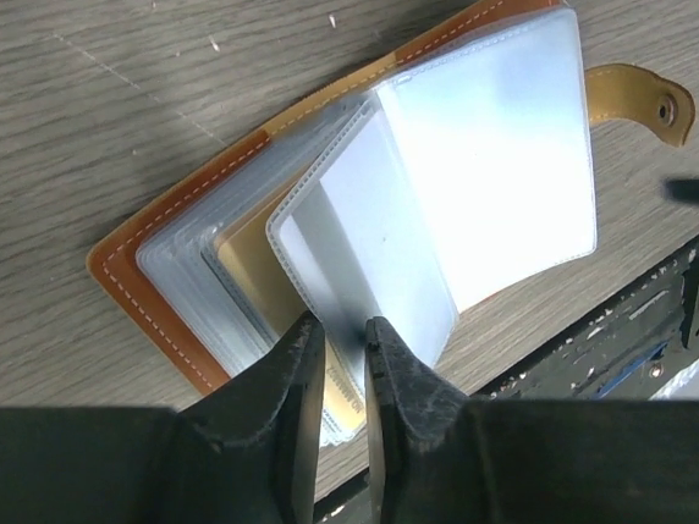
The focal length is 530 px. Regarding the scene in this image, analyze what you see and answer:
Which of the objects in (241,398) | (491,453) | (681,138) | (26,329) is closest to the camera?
(491,453)

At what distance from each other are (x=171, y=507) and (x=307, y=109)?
4.86 inches

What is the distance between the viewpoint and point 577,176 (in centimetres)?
17.3

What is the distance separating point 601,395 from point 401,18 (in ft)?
0.877

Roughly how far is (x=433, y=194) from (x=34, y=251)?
0.363ft

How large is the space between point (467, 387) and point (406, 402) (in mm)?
173

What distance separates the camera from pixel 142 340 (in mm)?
147

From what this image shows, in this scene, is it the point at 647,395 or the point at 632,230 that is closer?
the point at 632,230

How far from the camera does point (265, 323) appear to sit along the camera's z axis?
0.440ft

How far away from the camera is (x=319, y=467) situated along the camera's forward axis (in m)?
0.207

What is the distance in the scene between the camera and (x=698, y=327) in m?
0.354

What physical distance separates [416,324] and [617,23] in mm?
150

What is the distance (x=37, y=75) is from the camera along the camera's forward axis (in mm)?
112

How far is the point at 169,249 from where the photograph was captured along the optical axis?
0.125 metres

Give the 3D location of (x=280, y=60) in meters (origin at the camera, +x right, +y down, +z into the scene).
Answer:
(-0.018, -0.054, 0.140)

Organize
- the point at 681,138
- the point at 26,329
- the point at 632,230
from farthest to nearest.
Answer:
1. the point at 632,230
2. the point at 681,138
3. the point at 26,329

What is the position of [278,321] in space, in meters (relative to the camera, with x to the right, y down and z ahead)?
(-0.018, 0.015, 0.135)

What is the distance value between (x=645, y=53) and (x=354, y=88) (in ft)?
0.515

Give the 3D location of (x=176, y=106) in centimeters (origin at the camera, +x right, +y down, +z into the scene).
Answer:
(-4.3, -3.8, 13.0)

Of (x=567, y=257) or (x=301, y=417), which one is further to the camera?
(x=567, y=257)

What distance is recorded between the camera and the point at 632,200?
266 millimetres

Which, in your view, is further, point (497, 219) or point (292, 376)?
point (497, 219)

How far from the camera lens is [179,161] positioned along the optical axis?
0.442 feet
